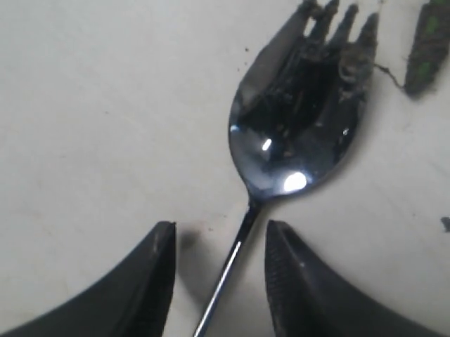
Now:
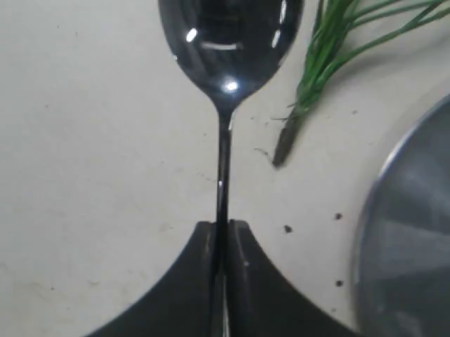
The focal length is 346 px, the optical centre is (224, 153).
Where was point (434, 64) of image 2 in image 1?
out of view
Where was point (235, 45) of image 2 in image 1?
moved
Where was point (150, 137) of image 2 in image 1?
[142, 80]
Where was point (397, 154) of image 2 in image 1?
out of view
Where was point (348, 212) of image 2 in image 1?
out of view
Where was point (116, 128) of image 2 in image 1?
[82, 72]
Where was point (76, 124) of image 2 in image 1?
[21, 74]
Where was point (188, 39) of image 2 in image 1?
moved
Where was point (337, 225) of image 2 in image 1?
out of view
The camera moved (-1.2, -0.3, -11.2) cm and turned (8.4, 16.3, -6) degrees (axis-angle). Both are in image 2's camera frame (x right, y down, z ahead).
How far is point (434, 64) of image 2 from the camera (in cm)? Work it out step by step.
Match in image 1: out of view, so can't triangulate
Depth ≈ 23.4 cm
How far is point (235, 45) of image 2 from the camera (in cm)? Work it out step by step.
Match in image 1: it moved, so can't triangulate
Depth ≈ 10.0 cm
